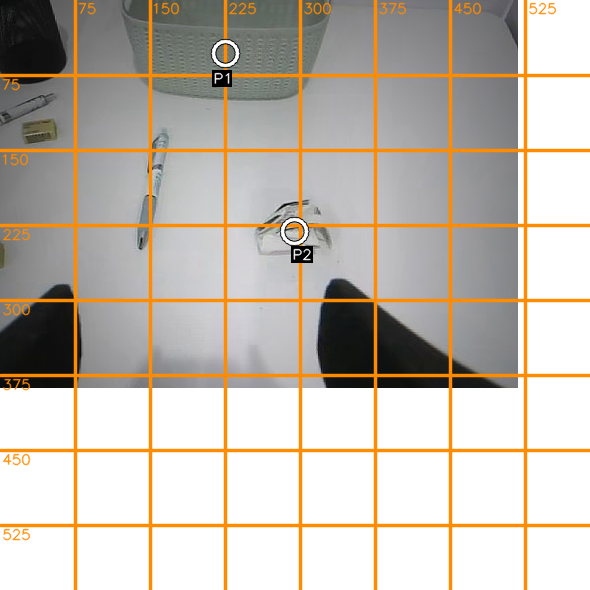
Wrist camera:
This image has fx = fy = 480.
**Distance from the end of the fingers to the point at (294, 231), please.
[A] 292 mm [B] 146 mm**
A

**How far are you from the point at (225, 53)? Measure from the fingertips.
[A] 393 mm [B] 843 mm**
A

